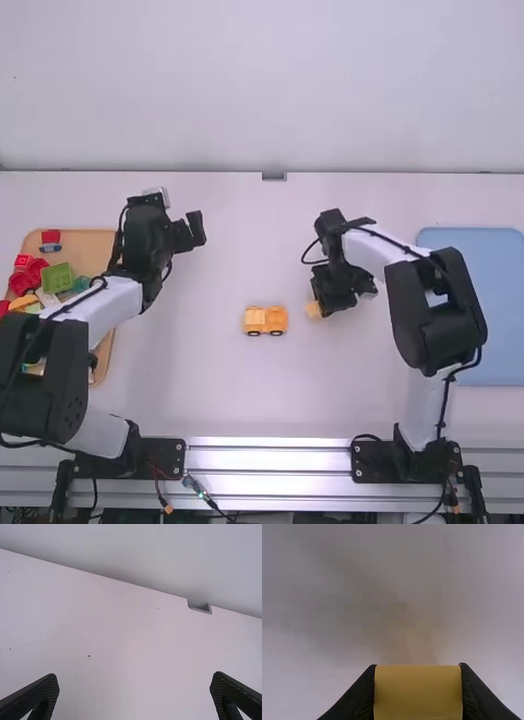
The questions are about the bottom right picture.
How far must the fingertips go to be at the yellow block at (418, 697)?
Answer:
1.5 cm
